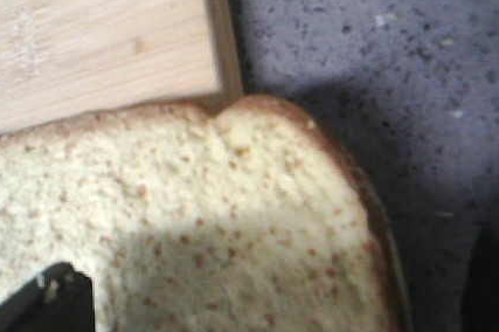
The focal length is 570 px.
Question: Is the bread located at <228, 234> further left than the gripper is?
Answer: Yep.

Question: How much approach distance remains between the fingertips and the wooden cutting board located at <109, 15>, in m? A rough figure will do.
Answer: About 0.07 m.

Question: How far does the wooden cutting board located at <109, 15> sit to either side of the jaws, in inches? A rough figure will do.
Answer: Should be 2 in left.

